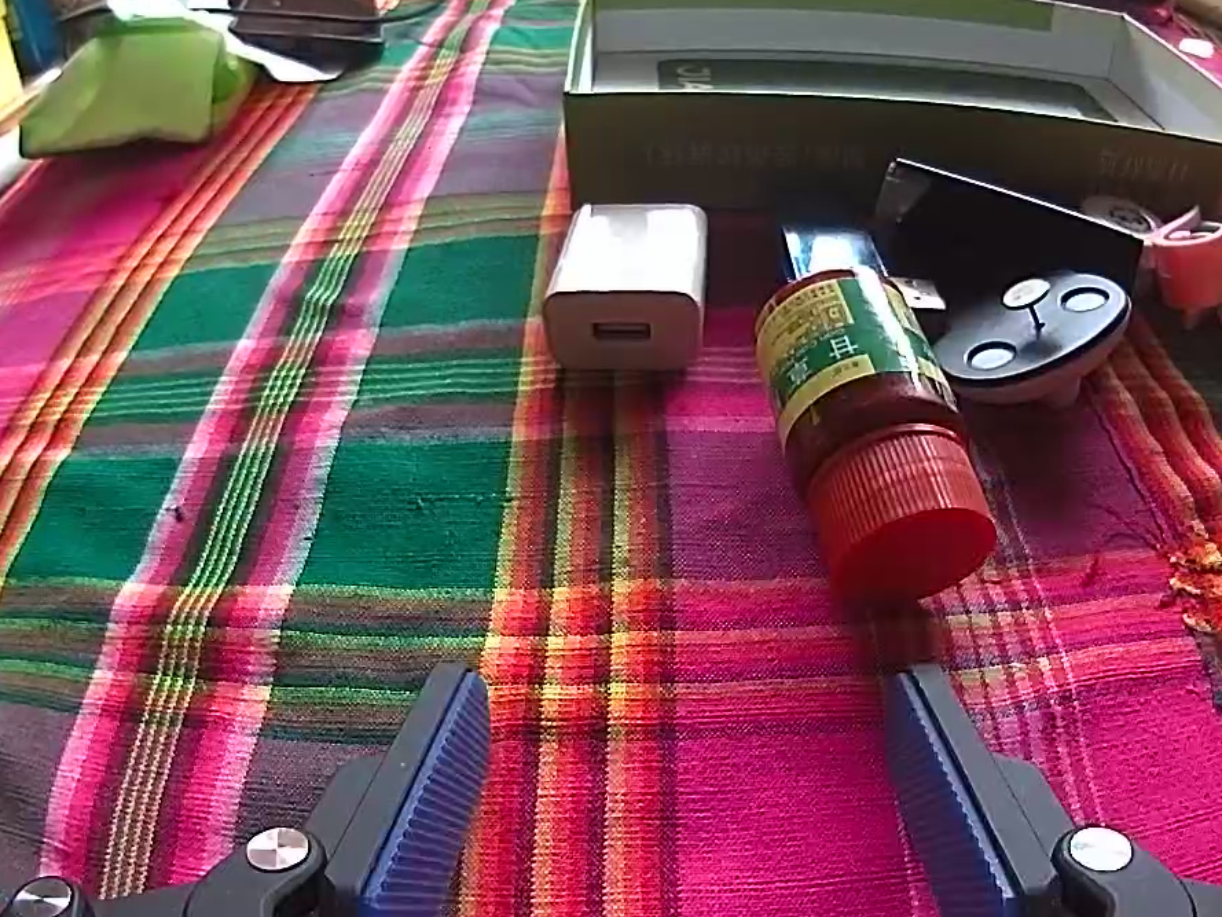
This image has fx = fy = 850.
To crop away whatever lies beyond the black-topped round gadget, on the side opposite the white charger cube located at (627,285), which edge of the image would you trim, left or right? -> right
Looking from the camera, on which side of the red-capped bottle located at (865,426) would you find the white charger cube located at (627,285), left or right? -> left
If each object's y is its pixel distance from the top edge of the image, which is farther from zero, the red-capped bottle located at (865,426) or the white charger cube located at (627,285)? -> the red-capped bottle
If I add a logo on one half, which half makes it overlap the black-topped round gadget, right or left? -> right
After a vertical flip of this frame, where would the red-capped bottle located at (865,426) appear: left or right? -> right
